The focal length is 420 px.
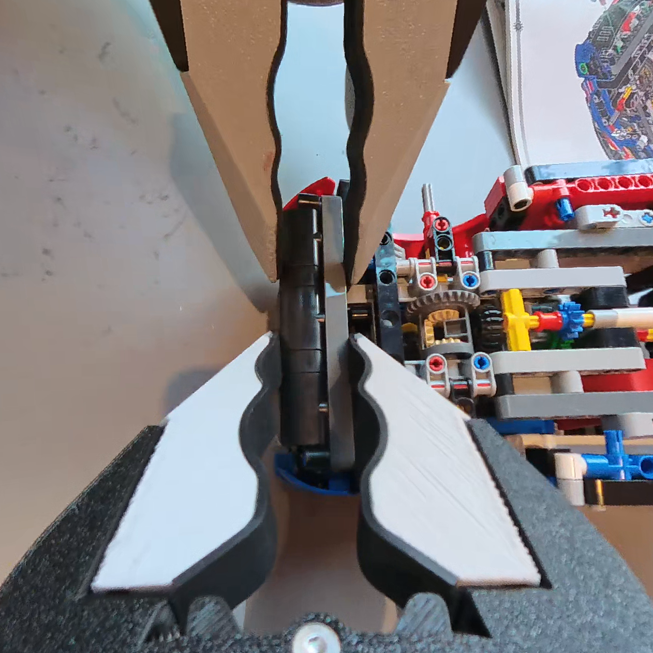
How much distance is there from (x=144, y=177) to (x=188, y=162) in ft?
0.076

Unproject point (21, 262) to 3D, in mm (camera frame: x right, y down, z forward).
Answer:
(-139, -27, 191)

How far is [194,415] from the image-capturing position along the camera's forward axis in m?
0.094

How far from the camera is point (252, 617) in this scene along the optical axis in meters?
0.155

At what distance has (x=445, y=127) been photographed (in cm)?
26.5

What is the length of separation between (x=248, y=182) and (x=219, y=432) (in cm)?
7.4

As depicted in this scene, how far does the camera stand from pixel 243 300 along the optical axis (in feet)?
0.670

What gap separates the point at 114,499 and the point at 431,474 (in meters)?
0.059

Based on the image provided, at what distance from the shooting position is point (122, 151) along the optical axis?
0.723 feet

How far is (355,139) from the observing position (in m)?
0.133

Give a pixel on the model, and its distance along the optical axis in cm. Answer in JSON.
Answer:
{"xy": [575, 313], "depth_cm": 15.2}

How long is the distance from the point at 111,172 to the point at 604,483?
0.809 feet

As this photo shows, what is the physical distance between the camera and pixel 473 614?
0.056 m

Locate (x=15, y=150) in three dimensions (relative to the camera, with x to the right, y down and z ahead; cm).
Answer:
(-15.0, -8.2, 21.0)

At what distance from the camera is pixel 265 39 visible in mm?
112

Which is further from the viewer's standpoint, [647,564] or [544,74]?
[544,74]
